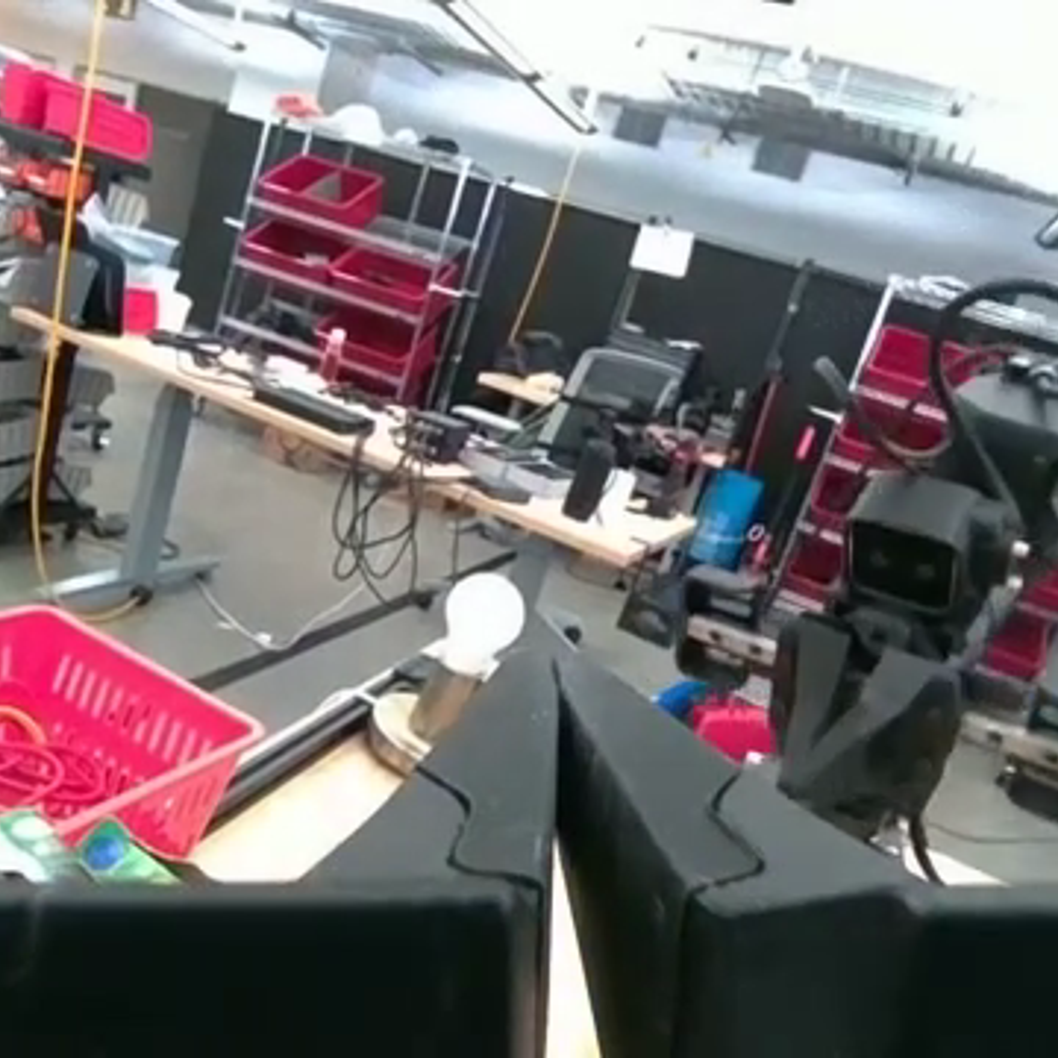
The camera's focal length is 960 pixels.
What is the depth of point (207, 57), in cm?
542.1
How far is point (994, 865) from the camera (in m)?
2.865
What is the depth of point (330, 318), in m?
5.025
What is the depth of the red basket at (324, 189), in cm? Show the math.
True span ≈ 68.0 cm
Edge pixels: (265, 173), (381, 205)
Span in the image = √((381 − 265)² + (205 − 173)²) = 120 px
Depth = focal length × true span ÷ span in the image = 960 × 68.0 ÷ 120 = 544.0 cm
